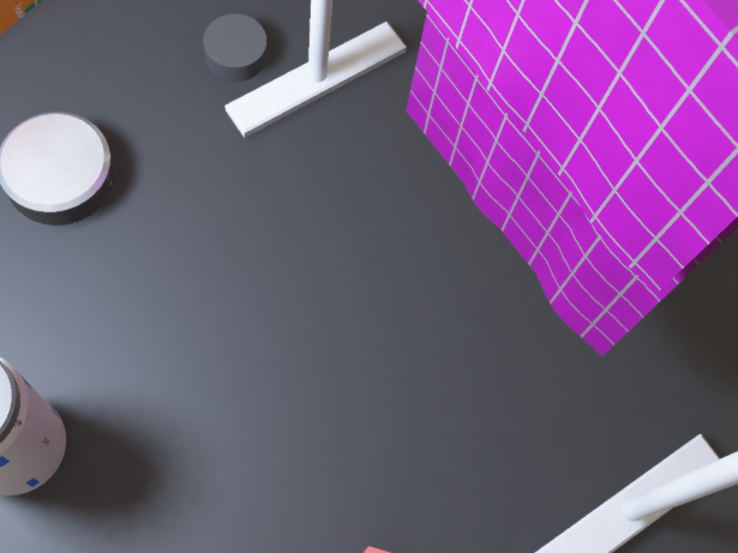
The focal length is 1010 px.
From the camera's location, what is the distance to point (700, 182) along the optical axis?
43.3 centimetres

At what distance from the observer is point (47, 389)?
0.742 metres

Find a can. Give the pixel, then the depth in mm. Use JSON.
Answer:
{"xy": [57, 168], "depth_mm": 764}

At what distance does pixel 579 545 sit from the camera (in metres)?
0.721

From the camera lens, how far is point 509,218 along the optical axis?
27.31 inches

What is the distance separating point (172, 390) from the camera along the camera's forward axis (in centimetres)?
74.8

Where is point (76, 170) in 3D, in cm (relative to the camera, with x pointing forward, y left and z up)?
(76.5, 22.2, 8.0)

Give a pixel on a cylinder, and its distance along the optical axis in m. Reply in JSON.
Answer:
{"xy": [235, 47], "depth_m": 0.828}

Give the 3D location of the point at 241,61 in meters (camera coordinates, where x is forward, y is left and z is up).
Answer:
(0.823, 0.104, 0.176)

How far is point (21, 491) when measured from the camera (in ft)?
2.299

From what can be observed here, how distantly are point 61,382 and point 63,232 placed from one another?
120mm

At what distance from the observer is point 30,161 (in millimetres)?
765

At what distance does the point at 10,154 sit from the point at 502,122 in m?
0.384

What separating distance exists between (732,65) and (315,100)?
50.0 centimetres

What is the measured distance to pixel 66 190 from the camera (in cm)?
75.9
